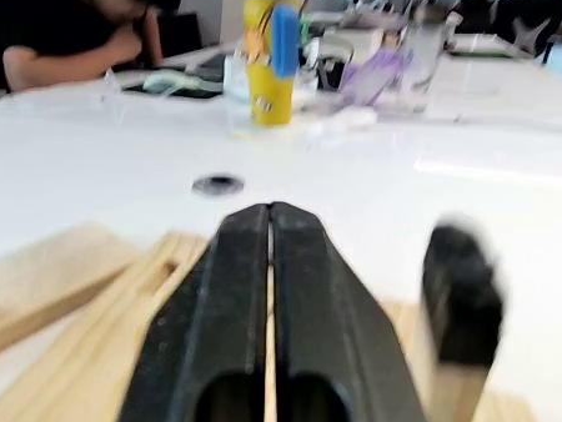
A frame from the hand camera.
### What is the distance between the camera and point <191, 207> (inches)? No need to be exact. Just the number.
15

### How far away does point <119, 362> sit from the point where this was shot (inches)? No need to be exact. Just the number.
7

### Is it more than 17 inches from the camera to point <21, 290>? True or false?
false

